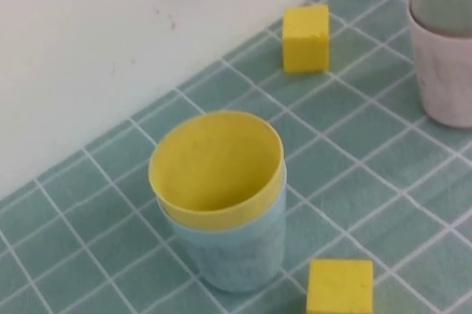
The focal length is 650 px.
Operator: Measure the width of the yellow cup at (217, 168) from the image. I need it in m. Roughly is fine. Just the number.
Robot: 0.08
Operator: The light blue cup at (239, 259) is how far from the camera, in m? Roughly is fine. Just the number.
Robot: 0.39
Operator: Estimate how far from the lens the yellow cup at (217, 168) is. I need it in m. Roughly is fine. Just the number.
Robot: 0.41
